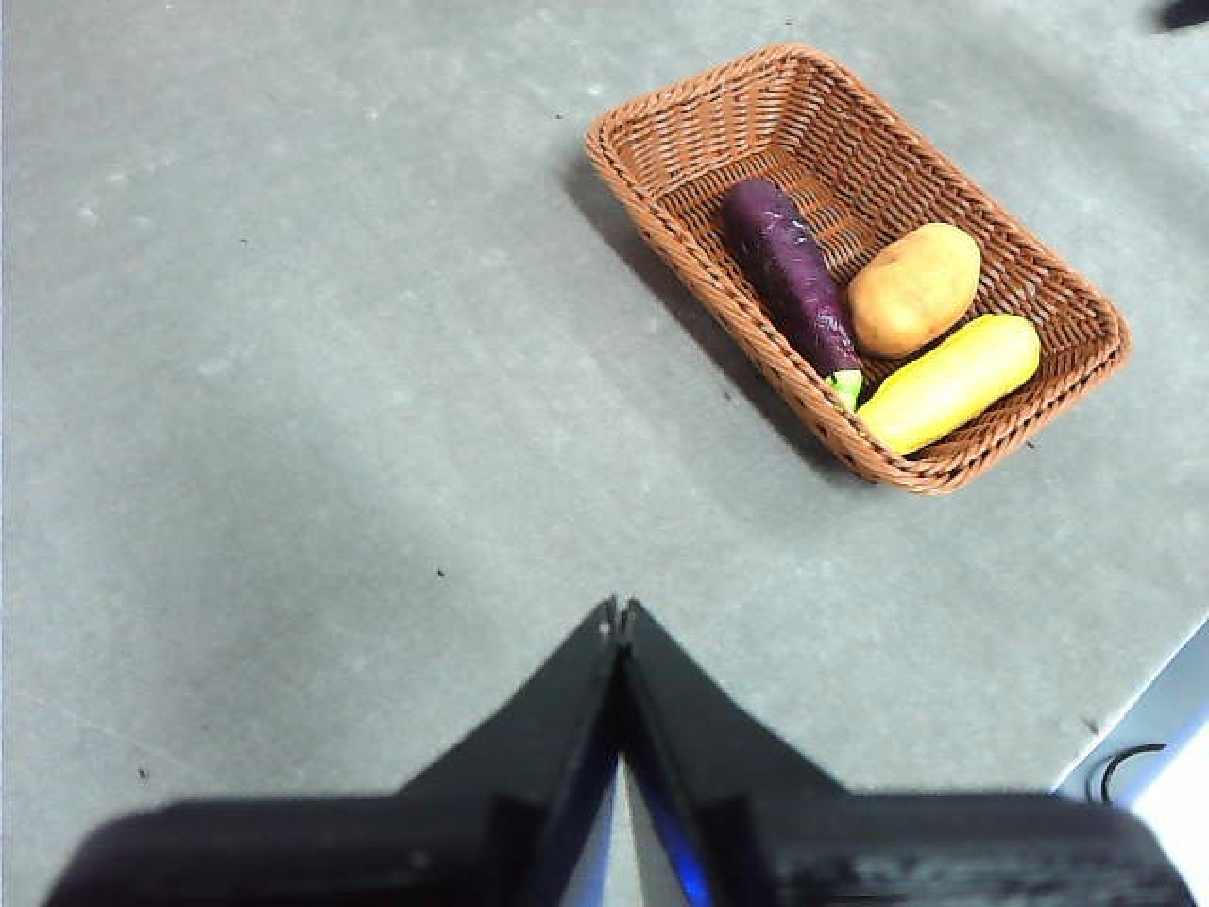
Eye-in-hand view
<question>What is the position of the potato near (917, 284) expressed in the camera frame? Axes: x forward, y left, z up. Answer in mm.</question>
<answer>(465, -161, 92)</answer>
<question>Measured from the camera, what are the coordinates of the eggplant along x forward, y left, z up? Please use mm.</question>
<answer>(496, -87, 124)</answer>
